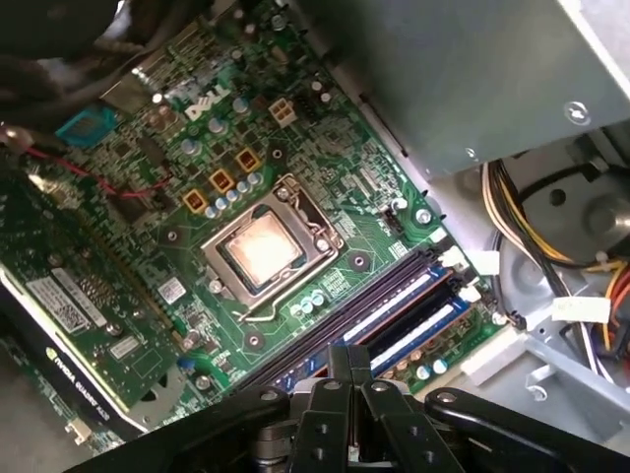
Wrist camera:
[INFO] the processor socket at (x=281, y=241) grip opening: 6.7 cm
